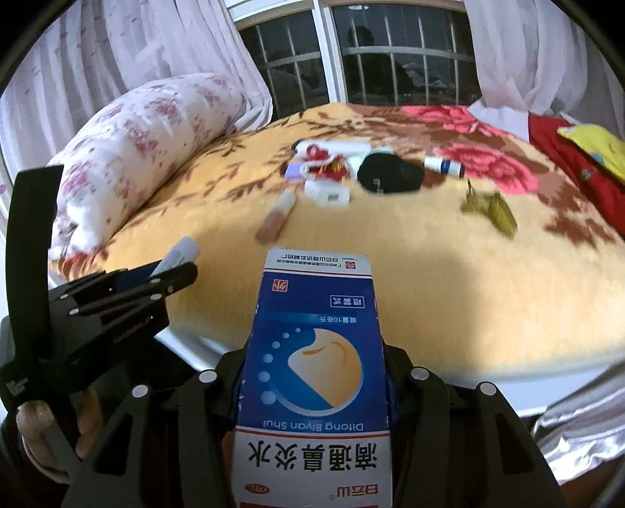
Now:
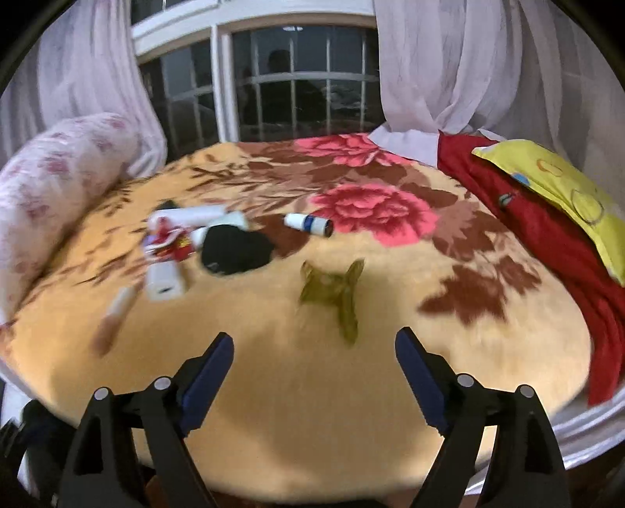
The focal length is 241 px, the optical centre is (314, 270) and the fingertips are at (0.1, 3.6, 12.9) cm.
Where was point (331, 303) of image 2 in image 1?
[485, 215]
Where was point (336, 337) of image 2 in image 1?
[499, 235]
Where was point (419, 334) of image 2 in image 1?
[549, 241]
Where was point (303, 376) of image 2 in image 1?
[486, 255]
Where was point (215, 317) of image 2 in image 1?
[395, 216]
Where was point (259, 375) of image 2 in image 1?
[452, 251]
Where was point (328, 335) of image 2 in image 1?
[492, 233]
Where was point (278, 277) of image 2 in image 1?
[433, 198]
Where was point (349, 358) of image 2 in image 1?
[514, 247]
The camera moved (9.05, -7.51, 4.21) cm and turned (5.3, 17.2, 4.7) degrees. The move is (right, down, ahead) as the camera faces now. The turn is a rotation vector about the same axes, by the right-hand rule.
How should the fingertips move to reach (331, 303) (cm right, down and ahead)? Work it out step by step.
In image 1: (485, 215)
Lens distortion: too large to triangulate
Depth ≈ 20.3 cm
Right of the camera = (x - centre x) * depth / focal length = (331 - 314) * 20.3 / 241 = 1.4 cm
Down from the camera = (y - centre y) * depth / focal length = (303 - 270) * 20.3 / 241 = 2.8 cm
Offset = (right, down, depth) - fingertips = (1.4, 2.8, 20.3) - (0.1, 3.6, 12.9) = (1.3, -0.8, 7.4) cm
Between the fingers? no
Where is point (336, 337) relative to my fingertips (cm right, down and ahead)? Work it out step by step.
In image 1: (499, 235)
Lens distortion: too large to triangulate
Depth ≈ 17.2 cm
Right of the camera = (x - centre x) * depth / focal length = (336 - 314) * 17.2 / 241 = 1.6 cm
Down from the camera = (y - centre y) * depth / focal length = (337 - 270) * 17.2 / 241 = 4.8 cm
Offset = (right, down, depth) - fingertips = (1.6, 4.8, 17.2) - (0.1, 3.6, 12.9) = (1.5, 1.2, 4.3) cm
Between the fingers? no
